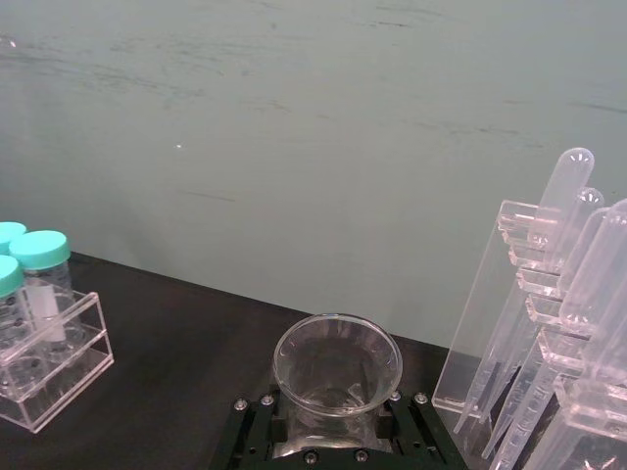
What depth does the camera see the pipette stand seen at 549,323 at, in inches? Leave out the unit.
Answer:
5.9
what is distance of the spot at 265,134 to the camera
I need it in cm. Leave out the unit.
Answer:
61.5
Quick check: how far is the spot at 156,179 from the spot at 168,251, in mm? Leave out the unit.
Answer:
158
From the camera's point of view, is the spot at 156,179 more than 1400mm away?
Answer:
No.
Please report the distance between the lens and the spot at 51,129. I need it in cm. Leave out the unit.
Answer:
73.1
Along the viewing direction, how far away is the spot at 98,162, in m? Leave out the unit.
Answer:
0.737
